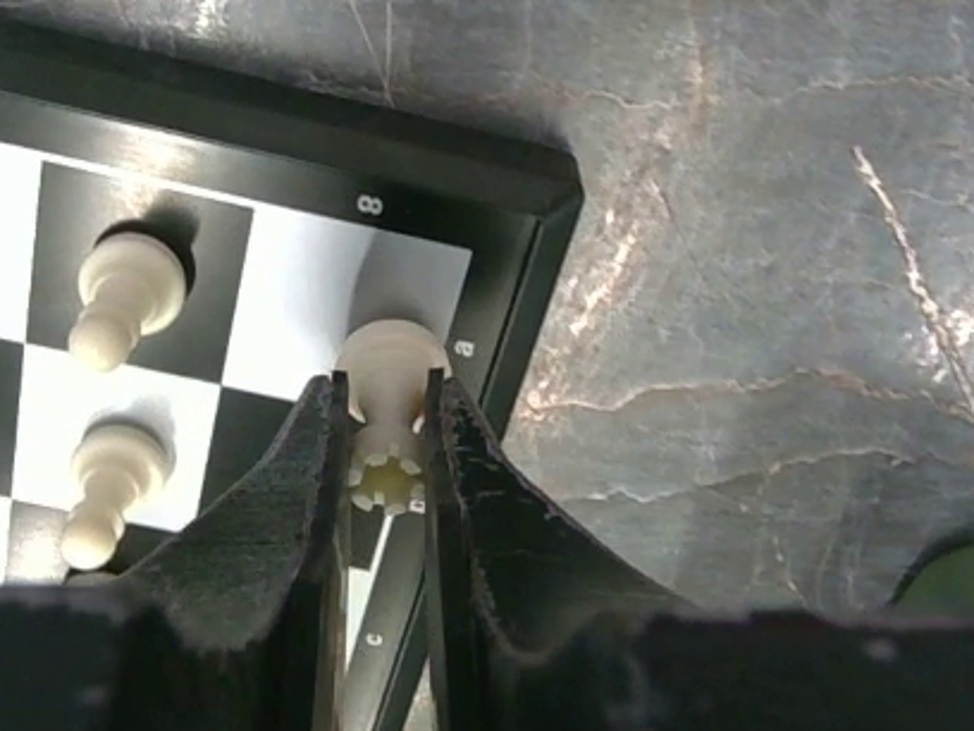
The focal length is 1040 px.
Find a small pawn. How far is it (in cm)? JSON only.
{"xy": [130, 275], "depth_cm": 15.0}
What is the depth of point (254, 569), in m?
0.080
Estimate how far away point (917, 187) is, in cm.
16.7
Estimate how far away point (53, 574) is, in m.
0.184
